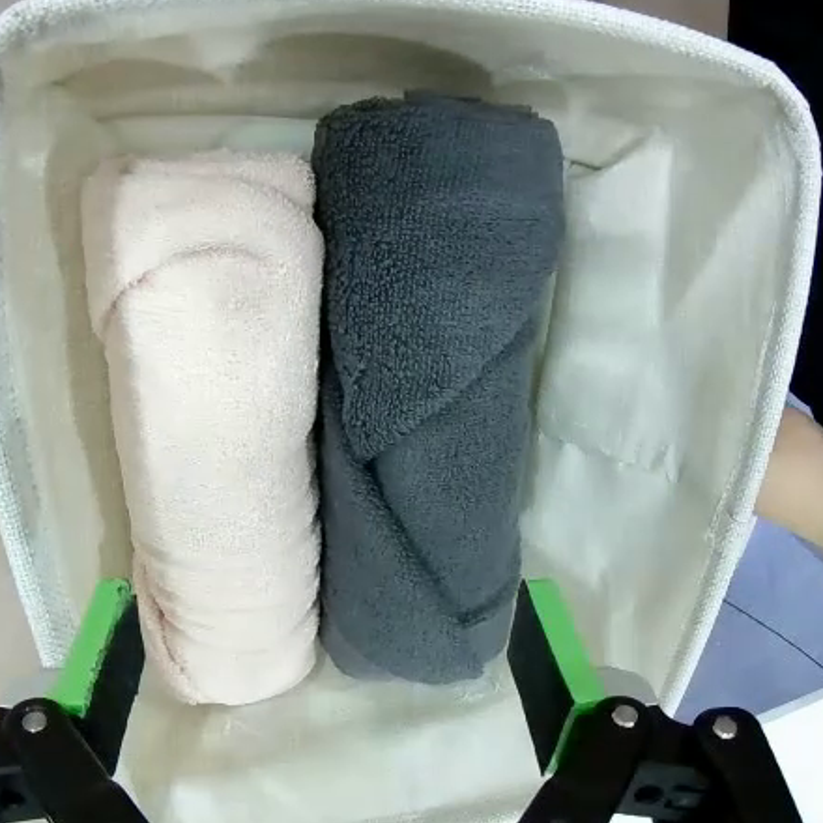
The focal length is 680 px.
Question: how wide the pale pinkish-beige towel located at x=212, y=423 is? Roughly is fine.
Answer: 60 millimeters

Question: Please compute the straight-line distance between the dark grey towel located at x=436, y=386 and the pale pinkish-beige towel located at x=212, y=423. Roughly is fine.
Answer: 67 millimeters

